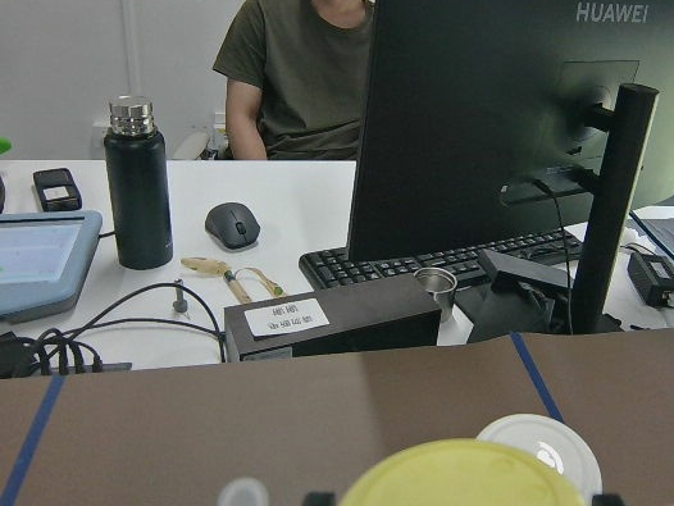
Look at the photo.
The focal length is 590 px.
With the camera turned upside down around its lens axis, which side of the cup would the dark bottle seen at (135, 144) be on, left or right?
right
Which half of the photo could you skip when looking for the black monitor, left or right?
left
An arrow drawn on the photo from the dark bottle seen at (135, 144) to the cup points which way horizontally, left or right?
right
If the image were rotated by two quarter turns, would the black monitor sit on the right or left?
left
